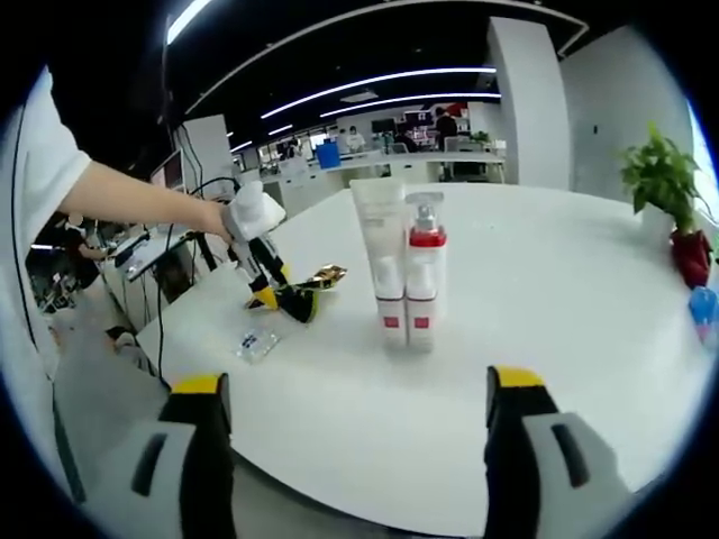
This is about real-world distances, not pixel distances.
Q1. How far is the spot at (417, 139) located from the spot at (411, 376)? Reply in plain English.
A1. The spot at (417, 139) and the spot at (411, 376) sit about 4.529 metres from each other.

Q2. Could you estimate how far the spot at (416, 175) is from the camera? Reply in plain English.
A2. The camera is separated from the spot at (416, 175) by 2.214 metres.

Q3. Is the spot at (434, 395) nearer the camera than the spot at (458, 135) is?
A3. Yes

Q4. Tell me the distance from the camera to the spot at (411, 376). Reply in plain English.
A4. Along the camera's viewing axis, the spot at (411, 376) is 0.228 metres out.

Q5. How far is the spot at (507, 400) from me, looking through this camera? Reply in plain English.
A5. In this image, the depth of the spot at (507, 400) is roughly 0.064 metres.

